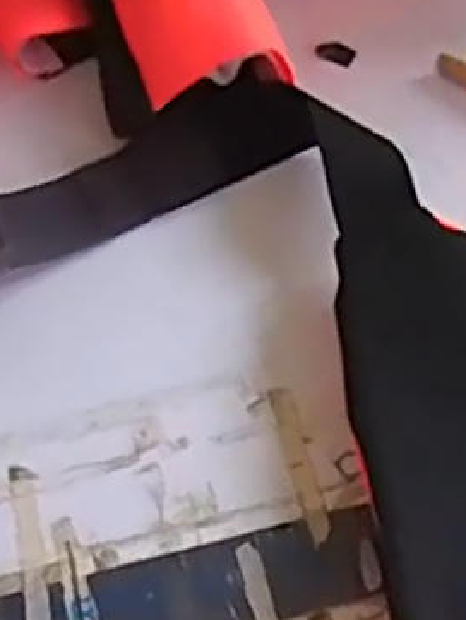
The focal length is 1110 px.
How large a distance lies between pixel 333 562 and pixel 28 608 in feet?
0.41

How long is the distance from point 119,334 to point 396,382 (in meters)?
0.13

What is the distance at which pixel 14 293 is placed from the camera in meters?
0.51

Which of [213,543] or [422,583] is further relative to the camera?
[213,543]

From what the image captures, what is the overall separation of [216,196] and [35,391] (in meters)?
0.12

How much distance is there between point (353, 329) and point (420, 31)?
0.19 meters

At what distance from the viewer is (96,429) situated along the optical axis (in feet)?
1.59

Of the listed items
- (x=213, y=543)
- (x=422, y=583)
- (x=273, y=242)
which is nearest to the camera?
(x=422, y=583)

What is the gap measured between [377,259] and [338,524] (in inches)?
4.46

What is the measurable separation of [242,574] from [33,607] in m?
0.09

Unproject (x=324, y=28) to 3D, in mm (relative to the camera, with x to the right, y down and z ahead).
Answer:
(47, -140, 570)

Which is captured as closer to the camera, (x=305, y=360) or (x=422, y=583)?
(x=422, y=583)

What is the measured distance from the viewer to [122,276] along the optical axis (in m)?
0.52

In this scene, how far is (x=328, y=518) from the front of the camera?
18.00 inches

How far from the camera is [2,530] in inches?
18.35

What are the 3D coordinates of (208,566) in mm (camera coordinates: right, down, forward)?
(-10, 105, 450)

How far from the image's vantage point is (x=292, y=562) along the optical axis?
1.478ft

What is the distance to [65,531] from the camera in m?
0.46

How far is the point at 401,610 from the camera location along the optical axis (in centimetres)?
39.5

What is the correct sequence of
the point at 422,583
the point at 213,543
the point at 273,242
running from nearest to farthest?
the point at 422,583
the point at 213,543
the point at 273,242

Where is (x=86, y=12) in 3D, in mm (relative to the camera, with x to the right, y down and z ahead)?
(-67, -138, 546)

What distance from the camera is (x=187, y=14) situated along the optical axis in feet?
1.68
